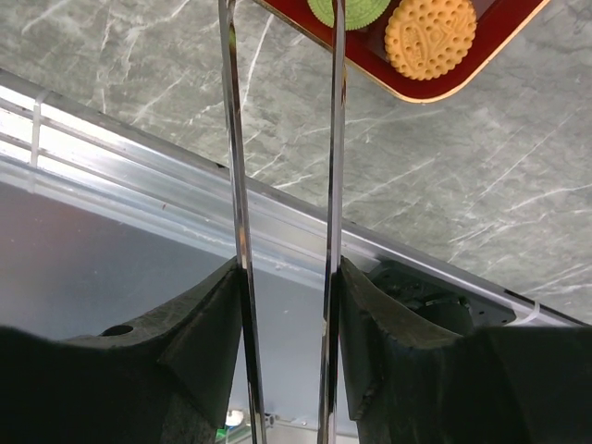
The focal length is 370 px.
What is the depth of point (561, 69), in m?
0.222
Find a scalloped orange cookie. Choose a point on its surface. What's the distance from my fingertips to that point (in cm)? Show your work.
Where the fingertips would meet: pixel (290, 265), depth ≈ 14.9 cm
Scalloped orange cookie: pixel (430, 32), depth ≈ 19.2 cm
Ahead = object depth - fingertip depth = 19.2 - 14.9 = 4.3 cm
Right of the fingertips ≈ 7.3 cm
Down from the fingertips ≈ -11.8 cm
Total distance = sqrt(ahead^2 + right^2 + down^2) = sqrt(4.3^2 + 7.3^2 + (-11.8)^2) = 14.5 cm
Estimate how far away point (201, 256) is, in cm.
34.9
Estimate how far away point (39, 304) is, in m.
0.411
